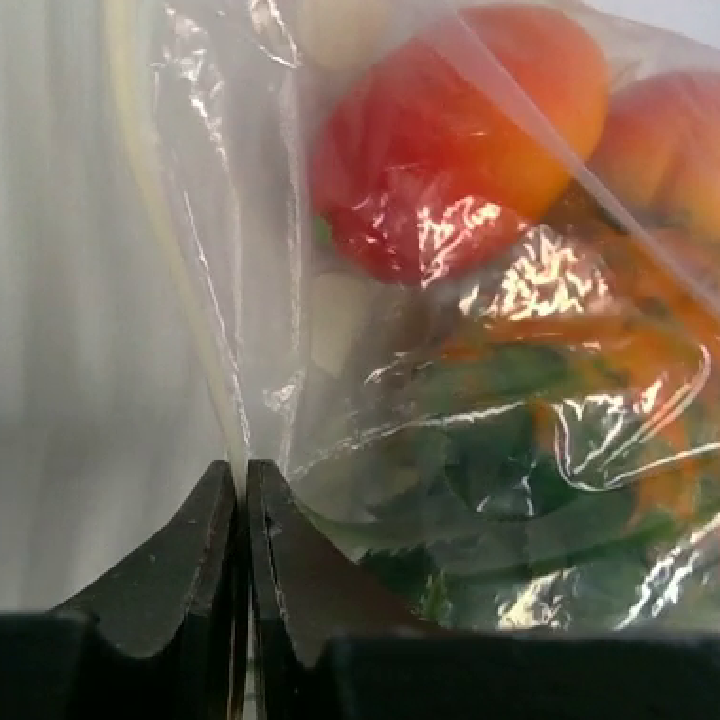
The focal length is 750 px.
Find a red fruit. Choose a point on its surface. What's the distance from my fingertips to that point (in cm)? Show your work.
Where the fingertips would meet: at (240, 475), depth ≈ 14.9 cm
Red fruit: at (431, 182), depth ≈ 16.6 cm
Ahead = object depth − fingertip depth = 16.6 − 14.9 = 1.7 cm
Right of the fingertips ≈ 4.2 cm
Down from the fingertips ≈ -6.3 cm
Straight-line distance = √(ahead² + right² + down²) = √(1.7² + 4.2² + (-6.3)²) = 7.8 cm
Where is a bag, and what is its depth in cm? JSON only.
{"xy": [493, 234], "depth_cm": 16.9}
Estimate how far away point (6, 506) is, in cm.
13.8
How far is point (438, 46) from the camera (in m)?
0.181
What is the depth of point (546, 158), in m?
0.174
